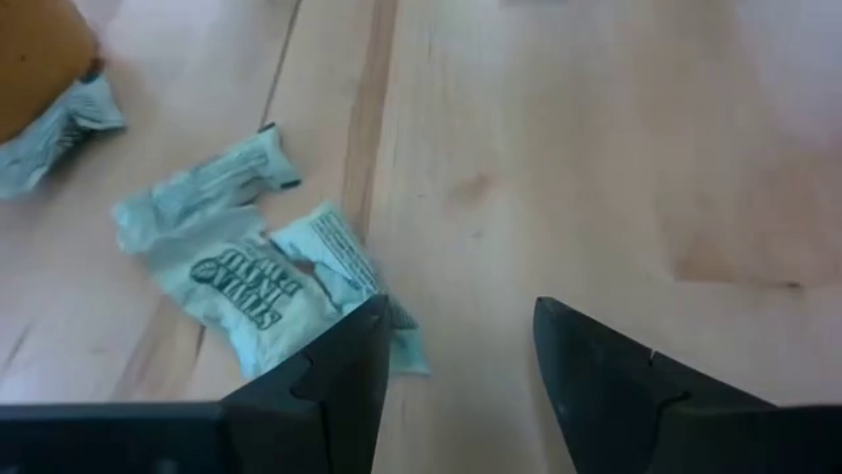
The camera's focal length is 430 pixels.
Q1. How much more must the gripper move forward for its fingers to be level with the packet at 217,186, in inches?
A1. 1.5

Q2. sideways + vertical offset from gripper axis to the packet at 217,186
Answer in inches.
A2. left 3.0, up 1.0

